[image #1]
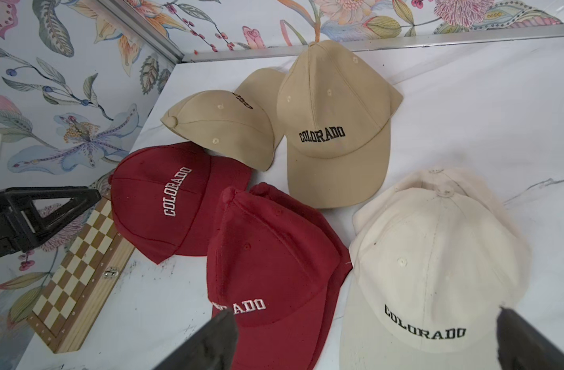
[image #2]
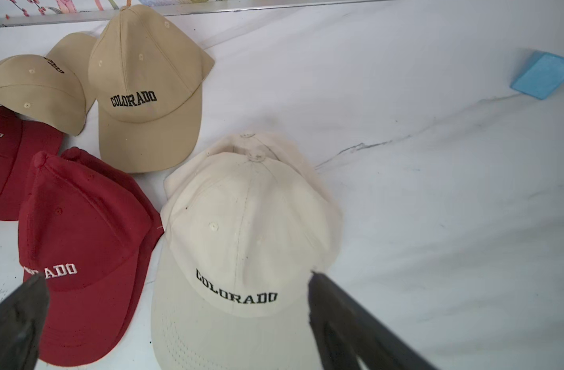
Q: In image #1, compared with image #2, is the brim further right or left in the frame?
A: right
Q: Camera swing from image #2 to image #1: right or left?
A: left
